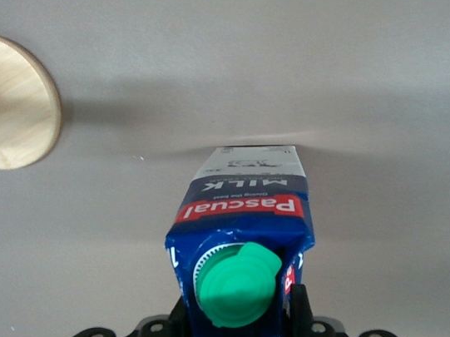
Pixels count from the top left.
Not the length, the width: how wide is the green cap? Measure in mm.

32

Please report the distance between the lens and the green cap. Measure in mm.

122

